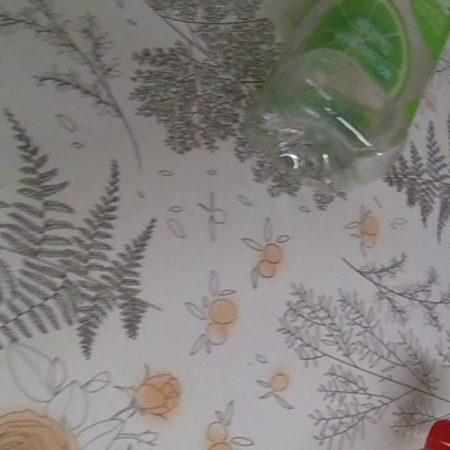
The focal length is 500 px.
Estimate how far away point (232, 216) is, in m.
0.22
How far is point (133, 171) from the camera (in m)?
0.20
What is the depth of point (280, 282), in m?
0.23
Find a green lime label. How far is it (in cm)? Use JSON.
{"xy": [363, 25], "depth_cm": 19.0}
